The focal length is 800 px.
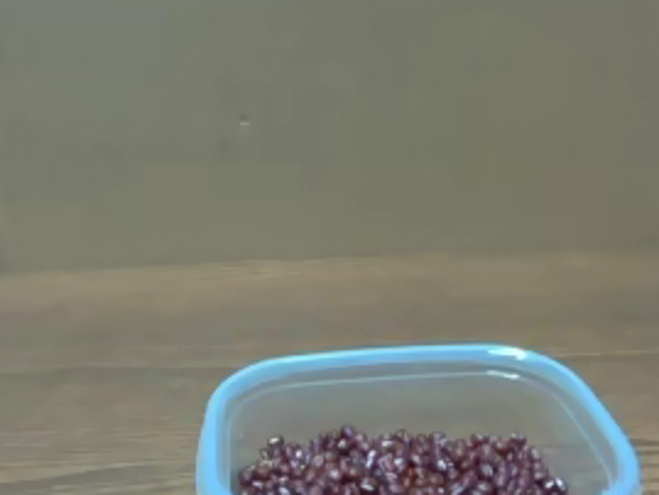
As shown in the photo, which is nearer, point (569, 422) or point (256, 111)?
point (569, 422)

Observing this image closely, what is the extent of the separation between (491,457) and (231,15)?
0.36m

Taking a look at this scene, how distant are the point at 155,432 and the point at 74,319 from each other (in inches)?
5.95

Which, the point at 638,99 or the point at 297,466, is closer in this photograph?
the point at 297,466

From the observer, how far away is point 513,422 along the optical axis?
1.160ft

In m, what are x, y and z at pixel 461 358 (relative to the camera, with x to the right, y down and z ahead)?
(0.058, 0.050, 0.353)

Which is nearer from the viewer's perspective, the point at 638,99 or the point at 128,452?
the point at 128,452

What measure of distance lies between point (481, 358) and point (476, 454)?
4.2 centimetres

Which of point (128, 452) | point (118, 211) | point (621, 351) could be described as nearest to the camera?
point (128, 452)

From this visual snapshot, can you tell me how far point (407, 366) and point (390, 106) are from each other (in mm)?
291

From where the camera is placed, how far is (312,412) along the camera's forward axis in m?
0.35

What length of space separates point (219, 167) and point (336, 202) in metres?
0.09

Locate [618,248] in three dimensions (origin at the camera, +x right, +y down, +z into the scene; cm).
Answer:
(22.9, 0.2, 64.5)

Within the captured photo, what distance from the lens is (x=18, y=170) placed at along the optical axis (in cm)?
58.6

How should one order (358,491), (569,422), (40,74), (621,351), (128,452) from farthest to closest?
(40,74) > (621,351) > (128,452) > (569,422) > (358,491)

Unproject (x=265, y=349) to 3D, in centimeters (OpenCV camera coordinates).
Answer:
(-4.1, 6.5, 50.1)

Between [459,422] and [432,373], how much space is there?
0.089ft

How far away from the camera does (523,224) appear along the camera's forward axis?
2.108ft

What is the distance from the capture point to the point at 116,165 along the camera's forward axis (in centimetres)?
59.2

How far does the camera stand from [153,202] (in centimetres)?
60.6

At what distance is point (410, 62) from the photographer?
1.921ft

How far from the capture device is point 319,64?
0.58m

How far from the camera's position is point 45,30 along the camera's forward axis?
1.812 ft
